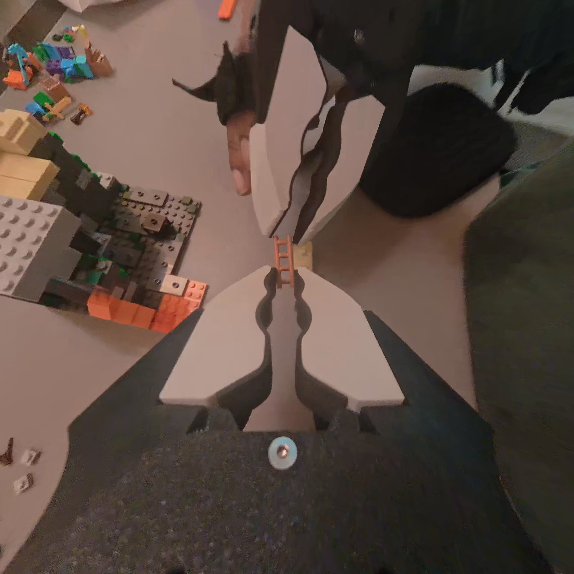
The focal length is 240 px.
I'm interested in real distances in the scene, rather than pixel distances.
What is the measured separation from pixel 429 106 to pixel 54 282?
376 mm

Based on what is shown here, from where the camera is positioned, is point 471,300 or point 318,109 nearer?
point 318,109

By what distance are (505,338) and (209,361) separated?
210 millimetres

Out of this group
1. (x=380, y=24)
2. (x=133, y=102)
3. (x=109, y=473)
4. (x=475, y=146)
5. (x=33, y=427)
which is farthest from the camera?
(x=133, y=102)

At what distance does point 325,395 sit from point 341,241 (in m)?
0.186

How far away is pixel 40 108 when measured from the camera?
25.5cm

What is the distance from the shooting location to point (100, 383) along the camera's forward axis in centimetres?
18.7

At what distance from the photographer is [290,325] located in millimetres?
206

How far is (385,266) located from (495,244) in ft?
0.283

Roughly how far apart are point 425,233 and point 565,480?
0.194m

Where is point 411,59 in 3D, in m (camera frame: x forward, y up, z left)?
(0.137, 0.129, -0.071)

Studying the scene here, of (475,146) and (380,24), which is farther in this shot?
(475,146)

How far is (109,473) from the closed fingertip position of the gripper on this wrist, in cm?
11.2

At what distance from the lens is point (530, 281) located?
169 millimetres

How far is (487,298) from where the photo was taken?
0.640 ft

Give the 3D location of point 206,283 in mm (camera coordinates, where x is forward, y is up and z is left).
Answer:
(215, 3, 72)

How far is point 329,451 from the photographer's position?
49mm

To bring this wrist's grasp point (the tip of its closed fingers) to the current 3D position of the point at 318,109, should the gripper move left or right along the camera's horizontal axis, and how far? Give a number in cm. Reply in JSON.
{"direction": "right", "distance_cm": 1.8}

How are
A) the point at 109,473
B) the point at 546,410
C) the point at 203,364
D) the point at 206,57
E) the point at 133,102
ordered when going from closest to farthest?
the point at 109,473 < the point at 203,364 < the point at 546,410 < the point at 133,102 < the point at 206,57

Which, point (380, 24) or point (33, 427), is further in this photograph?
point (33, 427)

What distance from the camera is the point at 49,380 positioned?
0.186 m

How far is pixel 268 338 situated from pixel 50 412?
21.1 centimetres

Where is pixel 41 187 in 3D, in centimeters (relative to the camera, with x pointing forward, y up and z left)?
(14.2, 5.9, 14.5)

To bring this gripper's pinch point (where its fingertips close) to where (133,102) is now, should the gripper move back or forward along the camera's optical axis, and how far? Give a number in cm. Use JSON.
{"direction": "forward", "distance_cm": 13.4}

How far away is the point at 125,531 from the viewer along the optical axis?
0.128ft

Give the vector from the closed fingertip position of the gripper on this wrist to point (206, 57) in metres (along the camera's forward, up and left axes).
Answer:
(0.161, 0.282, 0.101)

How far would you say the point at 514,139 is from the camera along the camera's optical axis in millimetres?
254
